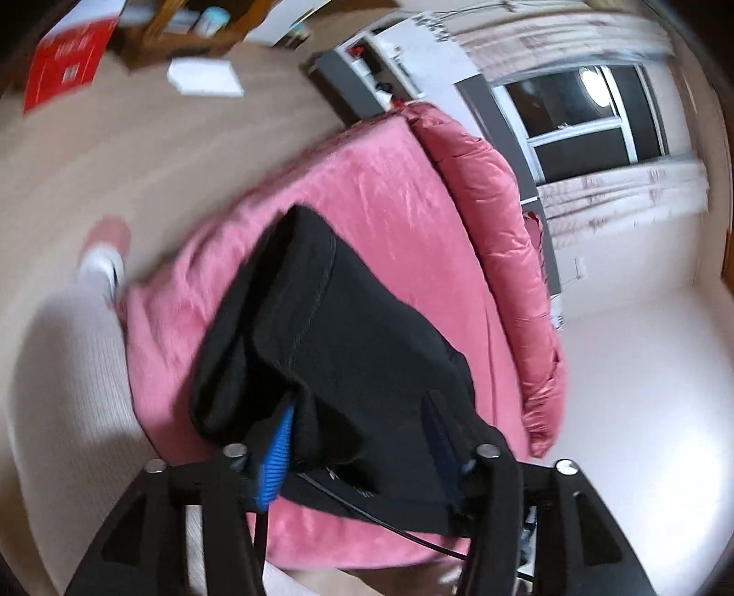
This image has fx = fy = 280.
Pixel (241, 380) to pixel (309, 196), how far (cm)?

20.7 cm

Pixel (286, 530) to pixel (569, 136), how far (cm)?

246.8 cm

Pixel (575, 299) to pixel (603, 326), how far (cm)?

42.5 cm

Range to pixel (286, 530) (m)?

0.141 m

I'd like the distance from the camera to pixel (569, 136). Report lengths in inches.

51.4 in

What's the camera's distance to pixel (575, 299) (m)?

2.145 m

